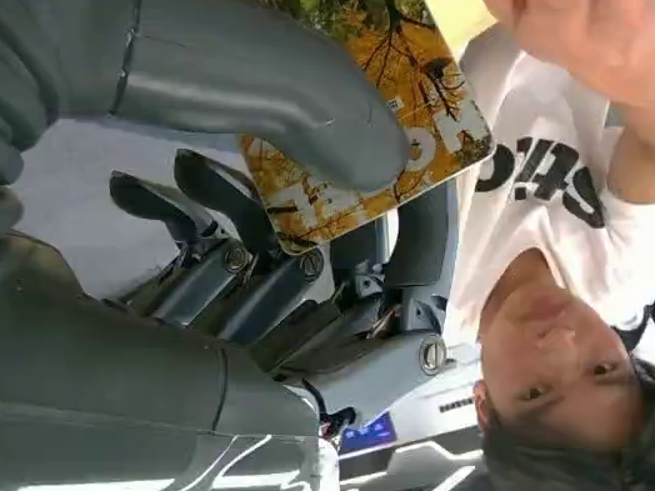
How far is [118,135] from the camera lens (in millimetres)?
1865

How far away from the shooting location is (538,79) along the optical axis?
25.83 inches

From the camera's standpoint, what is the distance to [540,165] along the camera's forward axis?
665mm

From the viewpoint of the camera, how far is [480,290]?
658mm

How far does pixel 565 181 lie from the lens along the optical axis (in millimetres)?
682

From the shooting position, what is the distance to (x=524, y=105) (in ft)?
2.14

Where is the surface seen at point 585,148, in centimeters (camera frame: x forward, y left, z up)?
(68.3, -34.5, 13.0)

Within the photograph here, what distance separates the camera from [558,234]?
681mm

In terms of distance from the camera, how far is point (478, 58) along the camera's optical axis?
0.61 metres

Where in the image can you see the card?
(365, 66)
